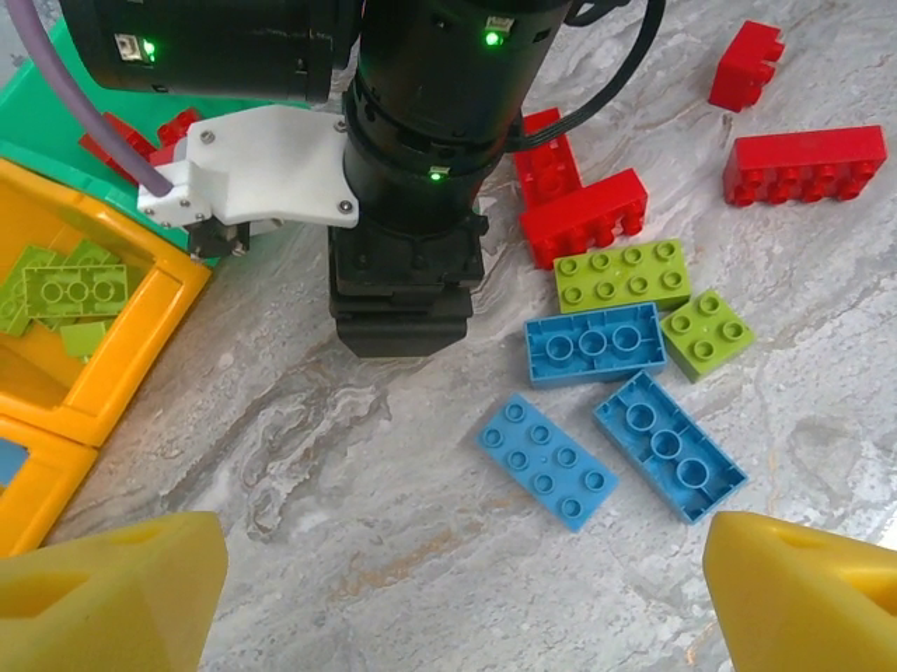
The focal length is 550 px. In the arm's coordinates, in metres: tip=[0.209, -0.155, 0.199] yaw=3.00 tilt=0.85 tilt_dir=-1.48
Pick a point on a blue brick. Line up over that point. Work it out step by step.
Blue brick: pixel (568, 482)
Where the gripper would land: (561, 547)
Gap right in the image ≈ 0.007 m
Gap up in the image ≈ 0.028 m
Image right, in the arm's axes = (cos(yaw), sin(yaw)) = (cos(3.00), sin(3.00)) = (-0.990, 0.141)
Image up, in the arm's axes = (-sin(yaw), cos(yaw)) = (-0.141, -0.990)
Move = gap right · image right + gap up · image up = 0.007 · (-0.990, 0.141) + 0.028 · (-0.141, -0.990) = (-0.011, -0.027) m
Target = tip + move = (0.209, -0.155) + (-0.011, -0.027) = (0.198, -0.182) m
Length of the move = √((-0.011)² + (-0.027)²) = 0.029 m
Lined up before the move (within 0.02 m)? 0.029 ≥ 0.02, so no
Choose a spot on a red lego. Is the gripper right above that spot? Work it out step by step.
Red lego: pixel (810, 167)
Where the gripper would land: (561, 547)
Gap right in the image ≈ 0.133 m
Gap up in the image ≈ 0.171 m
Image right, in the arm's axes = (cos(yaw), sin(yaw)) = (cos(3.00), sin(3.00)) = (-0.990, 0.141)
Image up, in the arm's axes = (-sin(yaw), cos(yaw)) = (-0.141, -0.990)
Move = gap right · image right + gap up · image up = 0.133 · (-0.990, 0.141) + 0.171 · (-0.141, -0.990) = (-0.156, -0.151) m
Target = tip + move = (0.209, -0.155) + (-0.156, -0.151) = (0.053, -0.306) m
Length of the move = √((-0.156)² + (-0.151)²) = 0.217 m
Lined up (within 0.02 m)? 0.217 ≥ 0.02, so no
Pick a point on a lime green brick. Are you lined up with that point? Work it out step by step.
Lime green brick: pixel (705, 335)
Where the gripper would land: (561, 547)
Gap right in the image ≈ 0.076 m
Gap up in the image ≈ 0.094 m
Image right, in the arm's axes = (cos(yaw), sin(yaw)) = (cos(3.00), sin(3.00)) = (-0.990, 0.141)
Image up, in the arm's axes = (-sin(yaw), cos(yaw)) = (-0.141, -0.990)
Move = gap right · image right + gap up · image up = 0.076 · (-0.990, 0.141) + 0.094 · (-0.141, -0.990) = (-0.088, -0.082) m
Target = tip + move = (0.209, -0.155) + (-0.088, -0.082) = (0.121, -0.237) m
Length of the move = √((-0.088)² + (-0.082)²) = 0.120 m
Lined up (within 0.02 m)? 0.120 ≥ 0.02, so no
